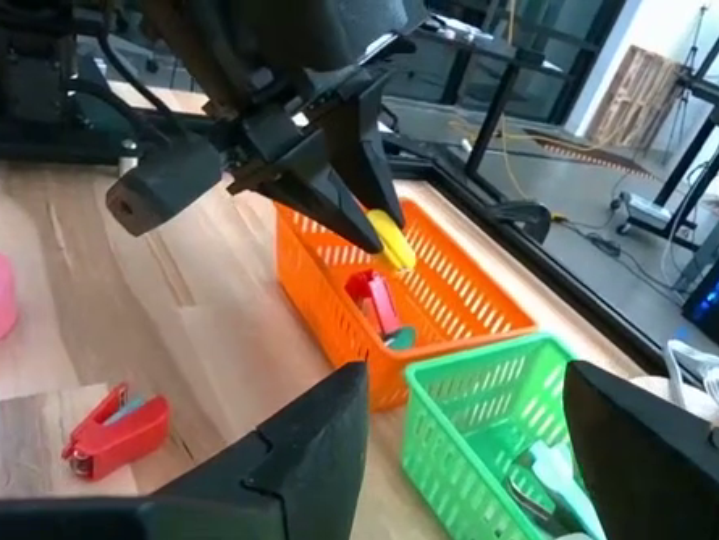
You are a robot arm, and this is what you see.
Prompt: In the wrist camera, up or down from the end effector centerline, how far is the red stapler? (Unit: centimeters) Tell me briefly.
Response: 6.9 centimeters down in the tool frame.

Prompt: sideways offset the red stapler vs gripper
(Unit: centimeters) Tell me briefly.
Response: 13.5 centimeters left.

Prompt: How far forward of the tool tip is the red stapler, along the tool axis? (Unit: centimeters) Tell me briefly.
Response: 8.0 centimeters in the pointing direction.

